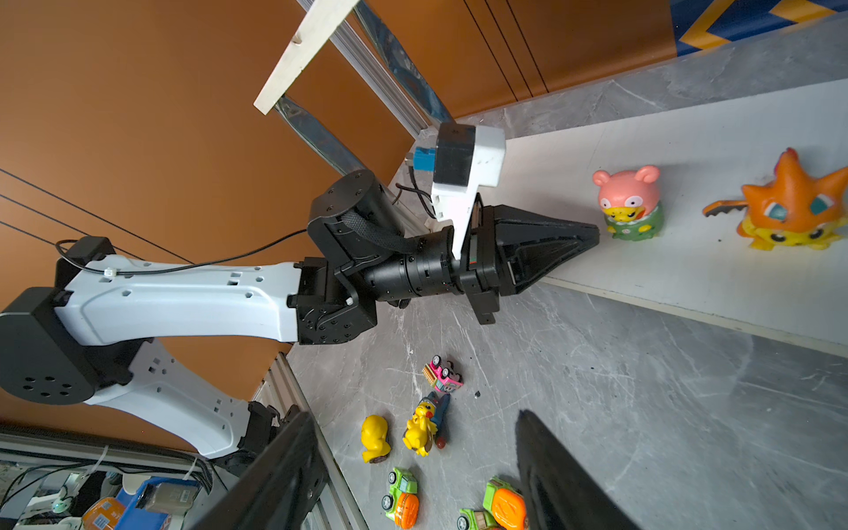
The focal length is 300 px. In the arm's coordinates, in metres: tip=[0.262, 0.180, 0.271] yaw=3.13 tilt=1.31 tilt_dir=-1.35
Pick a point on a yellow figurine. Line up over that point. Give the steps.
Yellow figurine: at (375, 425)
Going straight down, the gripper lands at: (618, 502)
Error right in the picture ≈ -0.264 m
Error up in the picture ≈ 0.095 m
Picture right, in the arm's axes = (cos(yaw), sin(yaw)) = (cos(3.13), sin(3.13)) = (-1.000, 0.012)
Picture up, in the arm's axes = (-sin(yaw), cos(yaw)) = (-0.012, -1.000)
Move = error right × picture right + error up × picture up = -0.264 × (-1.000, 0.012) + 0.095 × (-0.012, -1.000) = (0.263, -0.098) m
New position = tip + move = (0.262, 0.180) + (0.263, -0.098) = (0.525, 0.082) m
Length of the move = √(0.263² + (-0.098)²) = 0.281 m
Lined up already (within 0.02 m)? 0.281 ≥ 0.02, so no
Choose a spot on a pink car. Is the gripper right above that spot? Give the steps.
Pink car: at (440, 374)
Going straight down, the gripper lands at: (618, 502)
Error right in the picture ≈ -0.149 m
Error up in the picture ≈ 0.131 m
Picture right, in the arm's axes = (cos(yaw), sin(yaw)) = (cos(3.13), sin(3.13)) = (-1.000, 0.012)
Picture up, in the arm's axes = (-sin(yaw), cos(yaw)) = (-0.012, -1.000)
Move = error right × picture right + error up × picture up = -0.149 × (-1.000, 0.012) + 0.131 × (-0.012, -1.000) = (0.147, -0.133) m
New position = tip + move = (0.262, 0.180) + (0.147, -0.133) = (0.409, 0.047) m
Length of the move = √(0.147² + (-0.133)²) = 0.198 m
Lined up (within 0.02 m)? 0.198 ≥ 0.02, so no
